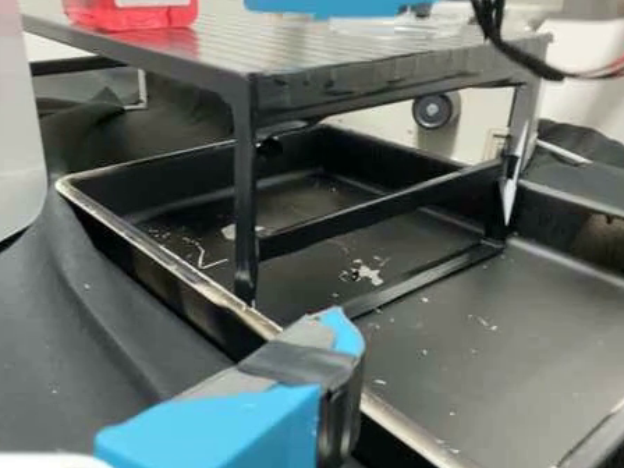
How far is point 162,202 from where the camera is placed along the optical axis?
0.520 meters

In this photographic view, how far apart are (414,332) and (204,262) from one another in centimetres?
16.1

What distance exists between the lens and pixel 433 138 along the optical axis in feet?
2.089

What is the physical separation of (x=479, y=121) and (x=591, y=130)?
21.0cm

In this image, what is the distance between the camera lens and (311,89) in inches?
11.41

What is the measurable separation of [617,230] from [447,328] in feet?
0.488

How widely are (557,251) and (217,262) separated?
9.76 inches

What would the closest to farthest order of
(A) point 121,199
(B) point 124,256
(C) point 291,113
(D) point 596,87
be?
1. (C) point 291,113
2. (B) point 124,256
3. (A) point 121,199
4. (D) point 596,87

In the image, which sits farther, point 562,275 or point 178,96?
point 178,96

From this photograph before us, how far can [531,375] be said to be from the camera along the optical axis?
1.140 ft

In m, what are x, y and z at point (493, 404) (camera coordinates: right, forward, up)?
(0.091, 0.323, -0.087)

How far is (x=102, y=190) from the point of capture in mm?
476

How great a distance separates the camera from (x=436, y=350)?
36.2 centimetres

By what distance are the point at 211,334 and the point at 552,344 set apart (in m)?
0.197

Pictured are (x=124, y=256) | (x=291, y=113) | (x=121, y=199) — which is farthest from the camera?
(x=121, y=199)

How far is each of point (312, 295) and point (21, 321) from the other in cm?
18.1

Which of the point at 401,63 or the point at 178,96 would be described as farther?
the point at 178,96

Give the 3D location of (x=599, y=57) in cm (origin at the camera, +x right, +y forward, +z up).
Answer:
(32.0, 75.0, 19.6)

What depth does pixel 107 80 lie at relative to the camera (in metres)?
0.891

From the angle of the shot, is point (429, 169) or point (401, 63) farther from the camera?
point (429, 169)

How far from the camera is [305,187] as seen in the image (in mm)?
591

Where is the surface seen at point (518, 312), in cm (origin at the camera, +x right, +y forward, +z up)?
(12.9, 40.4, -5.0)

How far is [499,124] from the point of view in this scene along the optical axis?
611 mm
